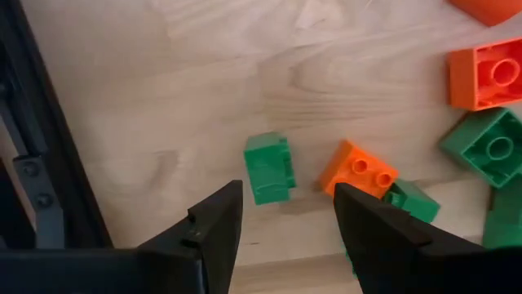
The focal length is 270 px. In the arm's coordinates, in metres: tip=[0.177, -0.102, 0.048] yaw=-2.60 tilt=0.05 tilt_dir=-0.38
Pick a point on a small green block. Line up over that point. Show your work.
Small green block: pixel (267, 167)
Where the gripper would land: (284, 166)
Offset right in the image ≈ -0.009 m
Offset up in the image ≈ 0.000 m
Image right, in the arm's axes = (cos(yaw), sin(yaw)) = (cos(-2.60), sin(-2.60)) = (-0.857, -0.516)
Image up, in the arm's axes = (-sin(yaw), cos(yaw)) = (0.516, -0.857)
Move = offset right * image right + offset up * image up = -0.009 * (-0.857, -0.516) + 0.000 * (0.516, -0.857) = (0.008, 0.005) m
New position = tip + move = (0.177, -0.102) + (0.008, 0.005) = (0.185, -0.097) m
Length of the move = sqrt(0.008^2 + 0.005^2) = 0.009 m
Already lined up (within 0.02 m)? 0.009 < 0.02, so yes
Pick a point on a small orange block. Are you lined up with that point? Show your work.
Small orange block: pixel (357, 168)
Where the gripper would land: (284, 166)
Offset right in the image ≈ 0.043 m
Offset up in the image ≈ -0.007 m
Image right, in the arm's axes = (cos(yaw), sin(yaw)) = (cos(-2.60), sin(-2.60)) = (-0.857, -0.516)
Image up, in the arm's axes = (-sin(yaw), cos(yaw)) = (0.516, -0.857)
Move = offset right * image right + offset up * image up = 0.043 * (-0.857, -0.516) + (-0.007) * (0.516, -0.857) = (-0.040, -0.016) m
New position = tip + move = (0.177, -0.102) + (-0.040, -0.016) = (0.137, -0.118) m
Length of the move = sqrt((-0.040)^2 + (-0.016)^2) = 0.043 m
Lined up (within 0.02 m)? 0.043 >= 0.02, so no
